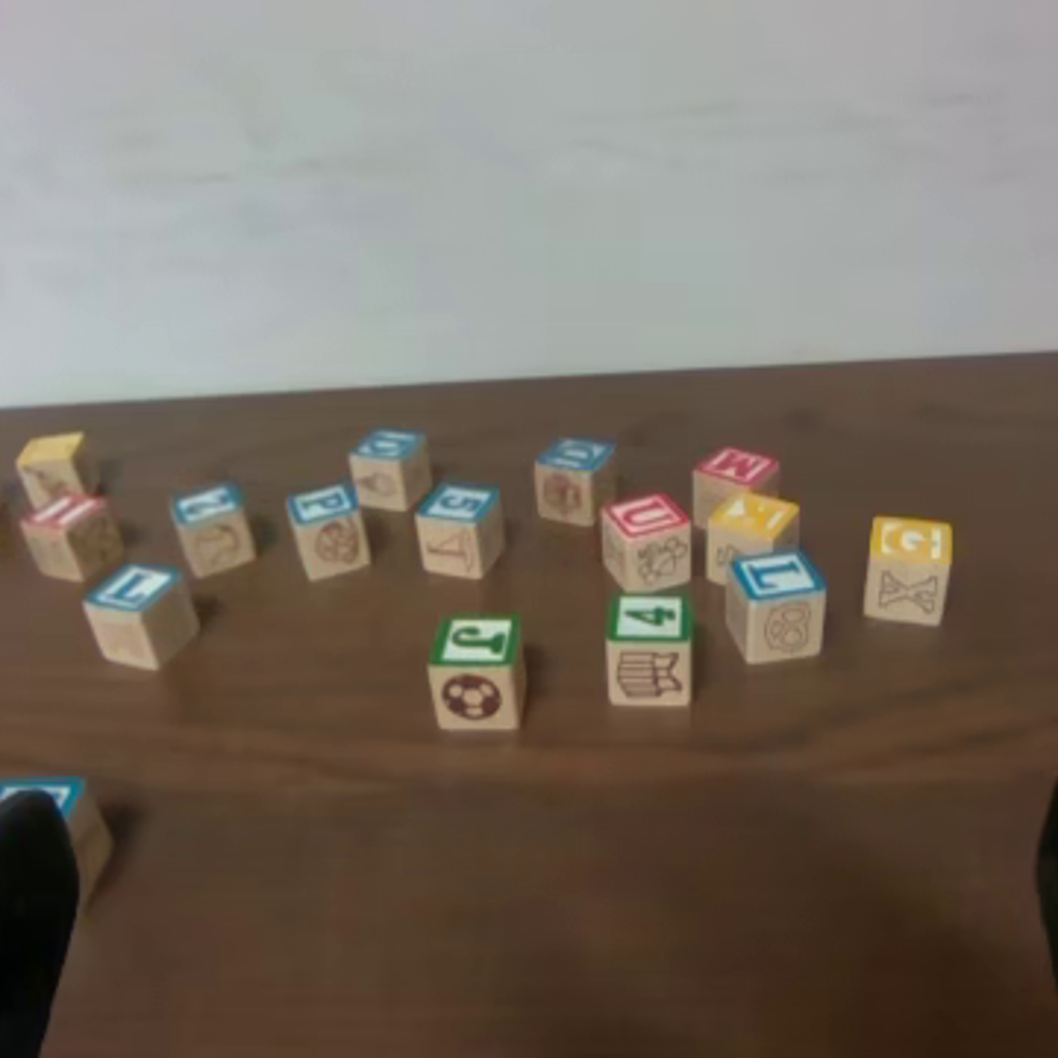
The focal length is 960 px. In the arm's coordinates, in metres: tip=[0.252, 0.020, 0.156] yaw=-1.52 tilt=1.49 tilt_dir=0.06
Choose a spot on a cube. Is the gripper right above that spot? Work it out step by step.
Cube: at (477, 662)
Going straight down, the gripper lands: below the image
Error right in the image ≈ -0.035 m
Error up in the image ≈ 0.204 m
Image right, in the arm's axes = (cos(yaw), sin(yaw)) = (cos(-1.52), sin(-1.52)) = (0.051, -0.999)
Image up, in the arm's axes = (-sin(yaw), cos(yaw)) = (0.999, 0.051)
Move = error right × image right + error up × image up = -0.035 × (0.051, -0.999) + 0.204 × (0.999, 0.051) = (0.202, 0.045) m
Target = tip + move = (0.252, 0.020) + (0.202, 0.045) = (0.454, 0.065) m
Length of the move = √(0.202² + 0.045²) = 0.207 m
Lined up (within 0.02 m)? 0.207 ≥ 0.02, so no
